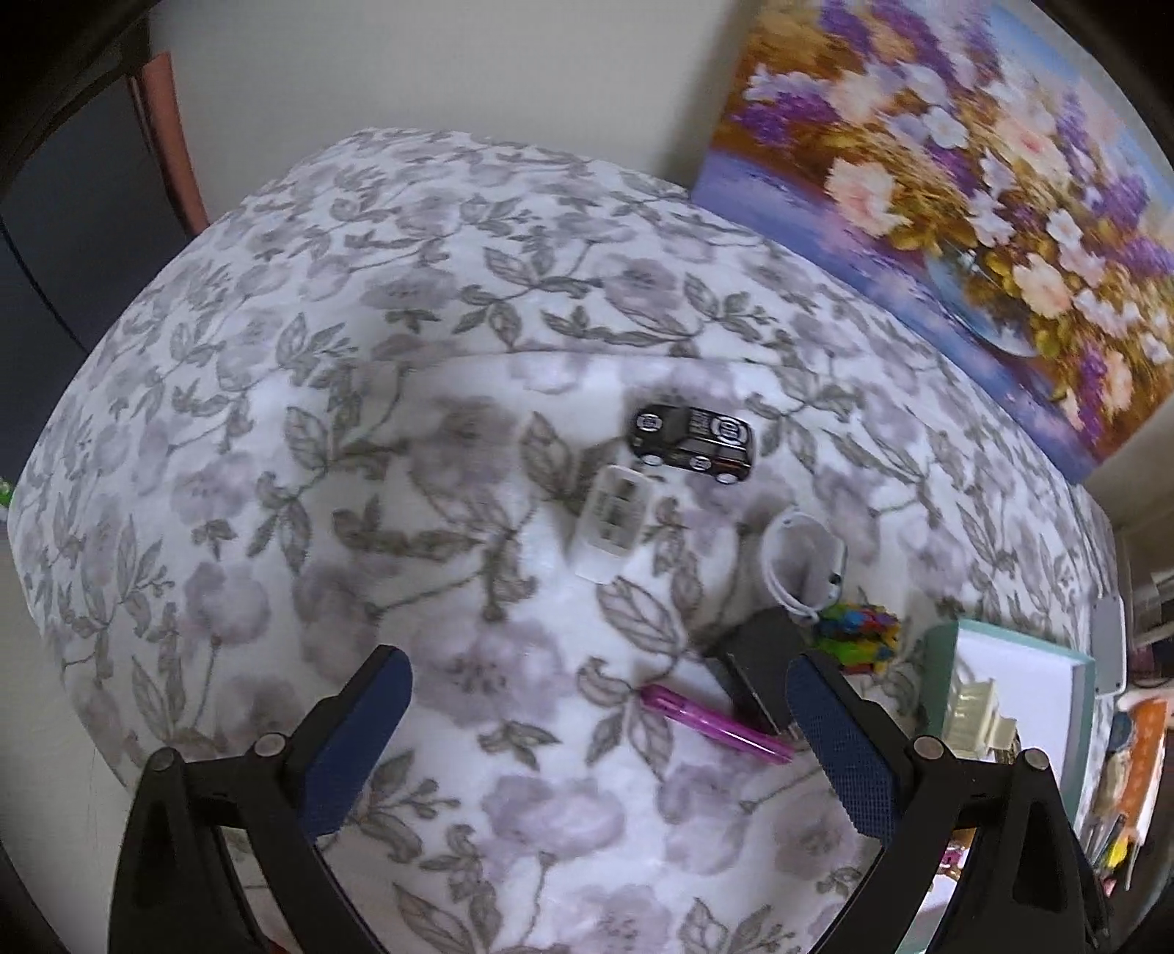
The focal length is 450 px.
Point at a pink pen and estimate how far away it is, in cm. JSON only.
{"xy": [716, 725], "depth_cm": 18.5}
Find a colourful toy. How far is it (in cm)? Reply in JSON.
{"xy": [859, 635], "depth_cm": 19.8}
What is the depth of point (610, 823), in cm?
17.6
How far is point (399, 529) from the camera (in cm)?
21.3
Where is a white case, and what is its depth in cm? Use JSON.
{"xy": [615, 523], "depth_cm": 18.8}
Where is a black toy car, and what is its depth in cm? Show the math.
Pixel: (692, 445)
Endpoints: (628, 424), (753, 456)
Apparent size = √((753 − 628)² + (456 − 424)²) = 129 px
True size ≈ 6.9 cm
Distance = focal length × true size ÷ apparent size = 450 × 6.9 ÷ 129 = 24.1 cm
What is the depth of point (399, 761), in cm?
17.3
